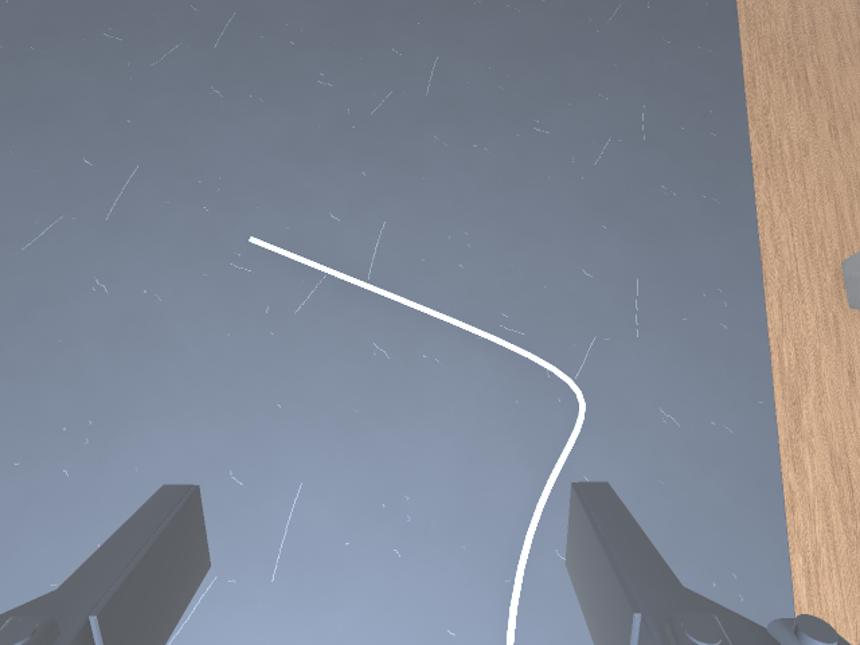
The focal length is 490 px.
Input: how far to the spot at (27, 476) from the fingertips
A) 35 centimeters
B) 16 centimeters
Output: A
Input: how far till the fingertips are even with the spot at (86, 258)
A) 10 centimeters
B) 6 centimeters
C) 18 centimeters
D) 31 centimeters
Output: D
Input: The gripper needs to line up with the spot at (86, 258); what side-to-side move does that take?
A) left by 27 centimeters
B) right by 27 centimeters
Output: A
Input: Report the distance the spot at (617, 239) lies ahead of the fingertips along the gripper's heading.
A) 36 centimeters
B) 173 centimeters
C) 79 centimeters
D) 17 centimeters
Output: A
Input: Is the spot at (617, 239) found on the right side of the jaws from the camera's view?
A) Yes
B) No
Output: A
